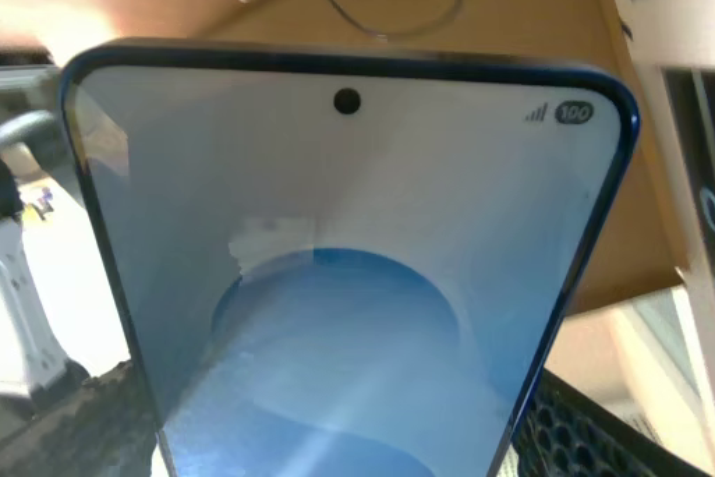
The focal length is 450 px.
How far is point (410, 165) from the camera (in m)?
0.061
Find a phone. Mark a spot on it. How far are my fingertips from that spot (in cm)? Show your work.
Where the fingertips would meet: at (339, 387), depth: about 9.5 cm
Phone: at (347, 204), depth: about 6.5 cm
Forward = object depth - fingertip depth = 6.5 - 9.5 = -3.0 cm
Right of the fingertips: about 0.2 cm
Down from the fingertips: about -3.7 cm
Total distance = sqrt(forward^2 + right^2 + down^2) = sqrt((-3.0)^2 + 0.2^2 + (-3.7)^2) = 4.8 cm
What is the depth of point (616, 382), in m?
2.221
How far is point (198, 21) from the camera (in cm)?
75.7
